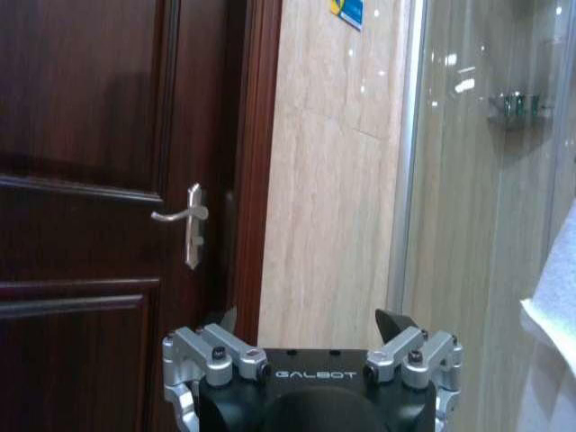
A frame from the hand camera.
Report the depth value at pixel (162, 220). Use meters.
0.584
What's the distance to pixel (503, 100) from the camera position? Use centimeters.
76.6
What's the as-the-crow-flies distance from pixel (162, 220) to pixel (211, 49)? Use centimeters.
31.6
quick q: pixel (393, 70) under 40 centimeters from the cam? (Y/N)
N
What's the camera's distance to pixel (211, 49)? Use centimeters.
66.6
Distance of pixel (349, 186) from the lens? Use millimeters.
828
